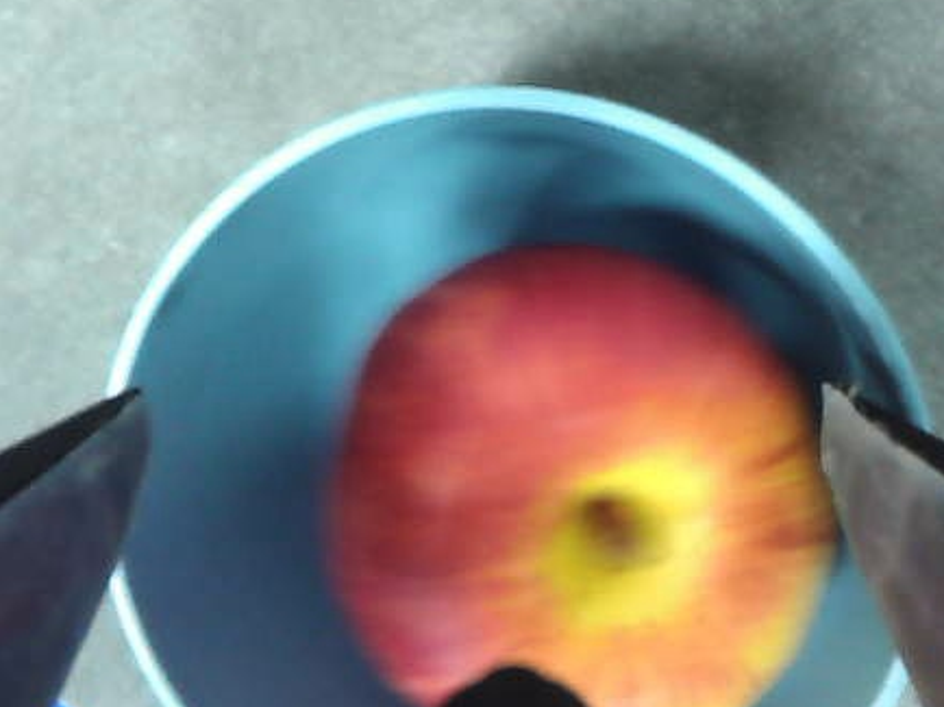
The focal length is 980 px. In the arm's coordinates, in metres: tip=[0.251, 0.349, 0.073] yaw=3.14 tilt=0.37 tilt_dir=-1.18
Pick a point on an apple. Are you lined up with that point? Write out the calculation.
Apple: at (577, 494)
Where the gripper would land: (499, 414)
Offset right in the image ≈ 0.011 m
Offset up in the image ≈ -0.010 m
Image right, in the arm's axes = (cos(yaw), sin(yaw)) = (cos(3.14), sin(3.14)) = (-1.000, 0.002)
Image up, in the arm's axes = (-sin(yaw), cos(yaw)) = (-0.002, -1.000)
Move = offset right * image right + offset up * image up = 0.011 * (-1.000, 0.002) + (-0.010) * (-0.002, -1.000) = (-0.011, 0.010) m
Target = tip + move = (0.251, 0.349) + (-0.011, 0.010) = (0.240, 0.359) m
Length of the move = sqrt((-0.011)^2 + 0.010^2) = 0.015 m
Lined up (within 0.02 m)? 0.015 < 0.02, so yes
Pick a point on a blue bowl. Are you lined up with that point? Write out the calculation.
Blue bowl: at (262, 309)
Where the gripper would land: (499, 414)
Offset right in the image ≈ -0.045 m
Offset up in the image ≈ 0.010 m
Image right, in the arm's axes = (cos(yaw), sin(yaw)) = (cos(3.14), sin(3.14)) = (-1.000, 0.002)
Image up, in the arm's axes = (-sin(yaw), cos(yaw)) = (-0.002, -1.000)
Move = offset right * image right + offset up * image up = -0.045 * (-1.000, 0.002) + 0.010 * (-0.002, -1.000) = (0.045, -0.010) m
Target = tip + move = (0.251, 0.349) + (0.045, -0.010) = (0.296, 0.339) m
Length of the move = sqrt(0.045^2 + (-0.010)^2) = 0.046 m
Lined up (within 0.02 m)? 0.046 >= 0.02, so no
